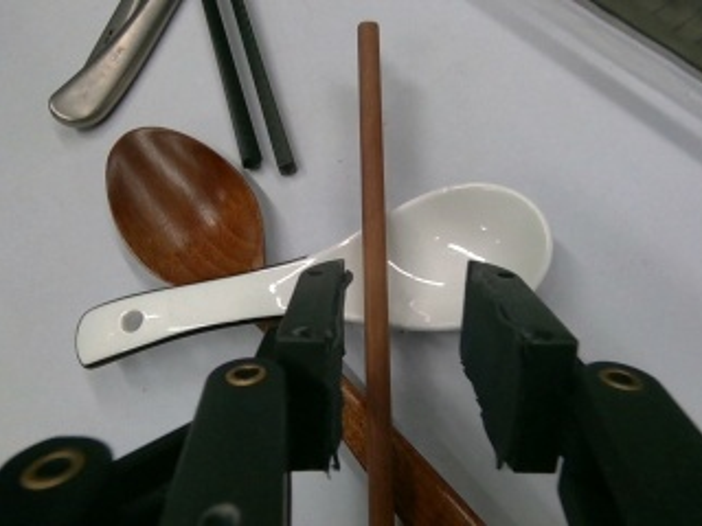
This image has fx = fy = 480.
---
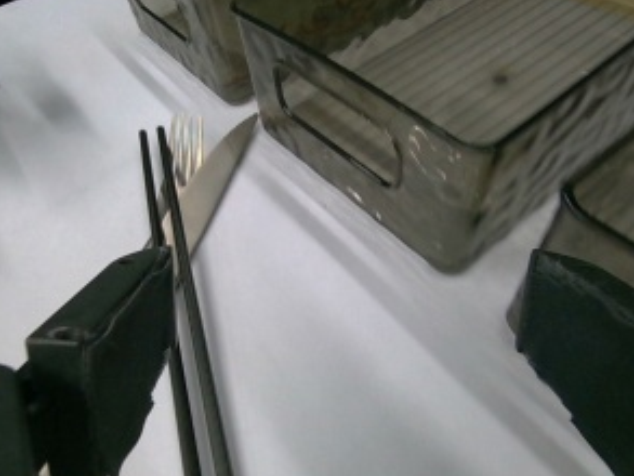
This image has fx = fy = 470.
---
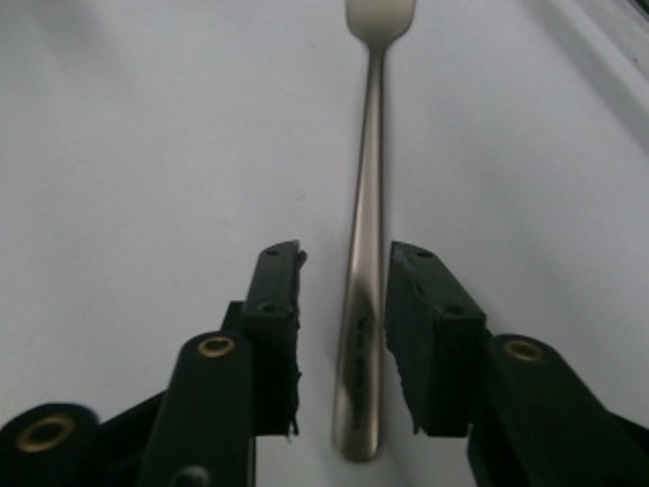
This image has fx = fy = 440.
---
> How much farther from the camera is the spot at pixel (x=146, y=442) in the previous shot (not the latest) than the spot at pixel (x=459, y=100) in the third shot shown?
0.034 metres
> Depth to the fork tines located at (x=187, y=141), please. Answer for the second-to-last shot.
0.285 metres
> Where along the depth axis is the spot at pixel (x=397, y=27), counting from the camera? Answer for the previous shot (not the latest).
0.314 metres
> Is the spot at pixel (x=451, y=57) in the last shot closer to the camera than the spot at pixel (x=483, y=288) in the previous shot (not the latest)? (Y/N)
Y
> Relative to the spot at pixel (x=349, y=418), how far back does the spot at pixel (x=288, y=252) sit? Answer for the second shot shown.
0.050 metres
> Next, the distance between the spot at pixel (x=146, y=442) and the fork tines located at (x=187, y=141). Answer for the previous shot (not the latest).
0.175 metres
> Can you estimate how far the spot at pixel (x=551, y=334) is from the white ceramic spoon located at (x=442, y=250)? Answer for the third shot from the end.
0.072 metres
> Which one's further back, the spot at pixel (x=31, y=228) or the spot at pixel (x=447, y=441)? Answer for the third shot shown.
the spot at pixel (x=31, y=228)
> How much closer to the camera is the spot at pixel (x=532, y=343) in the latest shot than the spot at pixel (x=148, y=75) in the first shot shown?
0.126 metres
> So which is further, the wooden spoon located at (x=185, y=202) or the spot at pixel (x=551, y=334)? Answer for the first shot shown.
the wooden spoon located at (x=185, y=202)
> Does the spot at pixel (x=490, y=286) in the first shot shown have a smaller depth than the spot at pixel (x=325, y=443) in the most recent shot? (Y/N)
Y
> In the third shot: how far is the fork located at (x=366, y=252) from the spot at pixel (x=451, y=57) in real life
0.073 metres
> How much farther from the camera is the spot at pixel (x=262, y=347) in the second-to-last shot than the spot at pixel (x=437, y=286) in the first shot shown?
0.063 metres
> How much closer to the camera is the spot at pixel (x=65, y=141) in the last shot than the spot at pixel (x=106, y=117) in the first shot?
0.037 metres
